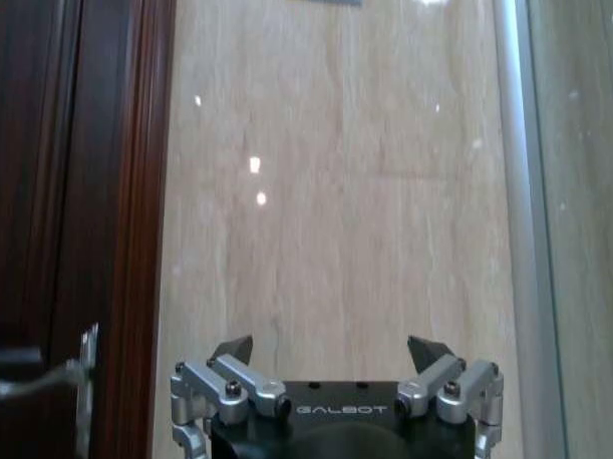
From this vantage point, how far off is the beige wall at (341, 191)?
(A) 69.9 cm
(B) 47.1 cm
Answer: B
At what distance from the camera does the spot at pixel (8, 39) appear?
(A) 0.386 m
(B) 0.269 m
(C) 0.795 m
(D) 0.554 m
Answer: D
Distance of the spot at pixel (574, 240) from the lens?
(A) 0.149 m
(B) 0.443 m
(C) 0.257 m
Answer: B
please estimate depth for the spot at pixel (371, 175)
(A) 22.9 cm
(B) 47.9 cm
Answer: B
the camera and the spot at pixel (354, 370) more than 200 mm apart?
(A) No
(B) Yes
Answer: B
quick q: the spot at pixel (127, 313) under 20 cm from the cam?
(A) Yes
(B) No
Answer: B
